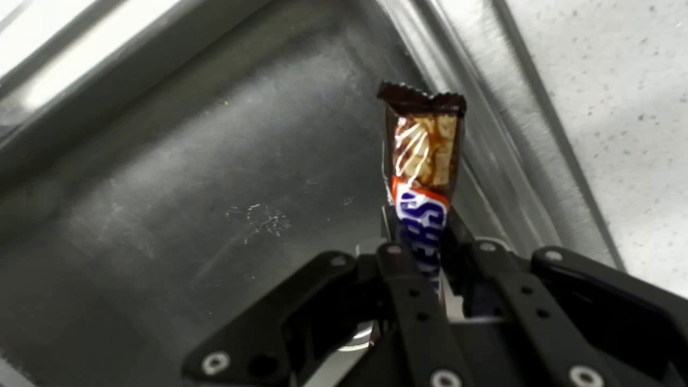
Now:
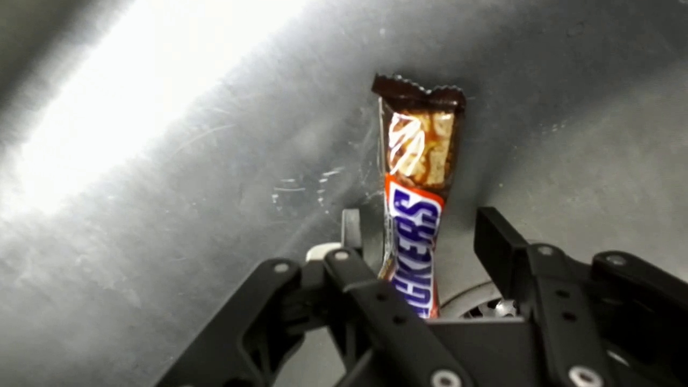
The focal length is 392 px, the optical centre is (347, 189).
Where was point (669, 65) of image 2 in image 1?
hidden
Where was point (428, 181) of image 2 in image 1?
moved
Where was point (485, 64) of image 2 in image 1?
[320, 170]
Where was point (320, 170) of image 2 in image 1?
[249, 204]
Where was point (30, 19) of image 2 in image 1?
[126, 128]
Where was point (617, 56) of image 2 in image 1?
[372, 173]
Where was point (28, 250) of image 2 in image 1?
[101, 226]
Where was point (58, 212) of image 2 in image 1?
[121, 210]
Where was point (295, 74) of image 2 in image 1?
[241, 164]
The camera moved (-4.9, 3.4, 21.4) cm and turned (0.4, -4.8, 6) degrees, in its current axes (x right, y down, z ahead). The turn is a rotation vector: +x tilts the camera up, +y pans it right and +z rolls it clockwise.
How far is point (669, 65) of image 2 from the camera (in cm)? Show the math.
Same point in image 1: hidden, so can't triangulate
Depth ≈ 14.6 cm
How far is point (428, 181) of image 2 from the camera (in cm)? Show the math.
Same point in image 1: it moved, so can't triangulate
Depth ≈ 14.2 cm
